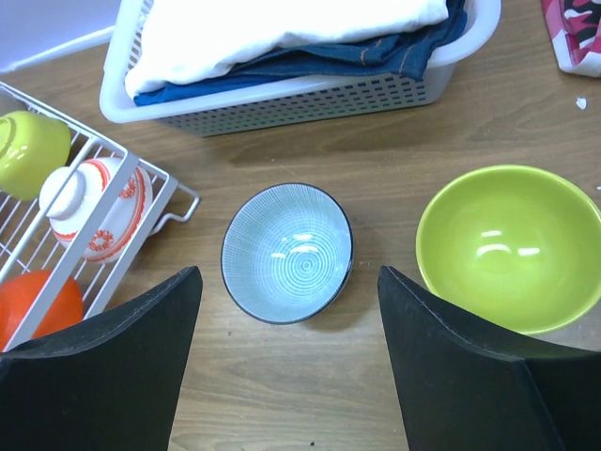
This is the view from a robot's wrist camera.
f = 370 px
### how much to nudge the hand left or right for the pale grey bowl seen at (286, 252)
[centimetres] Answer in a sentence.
For the fingers to line up with the pale grey bowl, the hand should shift 0.7 cm to the left.

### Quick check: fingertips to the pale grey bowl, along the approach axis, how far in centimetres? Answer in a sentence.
Moving straight along its axis, the tool tip reaches the level of the pale grey bowl after 11.2 cm.

